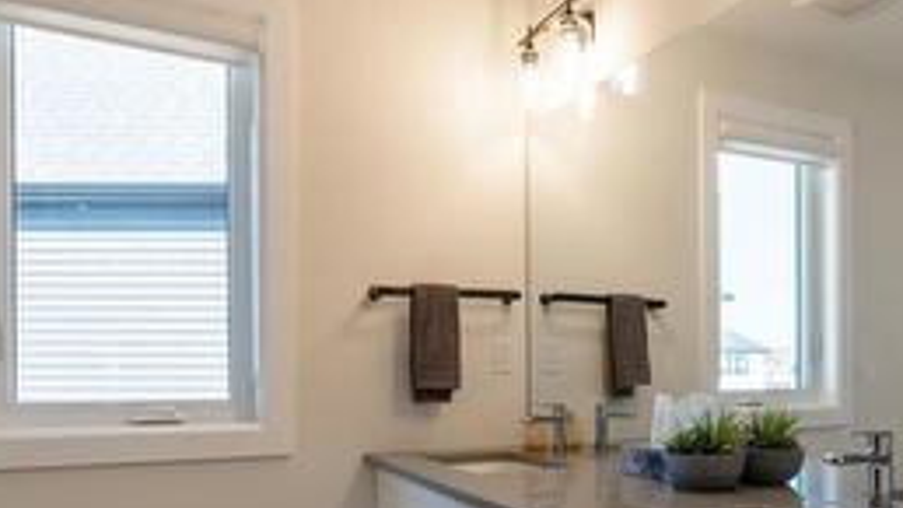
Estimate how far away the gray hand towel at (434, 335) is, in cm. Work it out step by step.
Opposite edges: (434, 283), (434, 403)
True size ≈ 37.2 cm
Apparent size = 403 - 283 = 120 px
Focal length ≈ 820 px
Distance = focal length × true size / apparent size = 820 × 37.2 / 120 = 254.2 cm
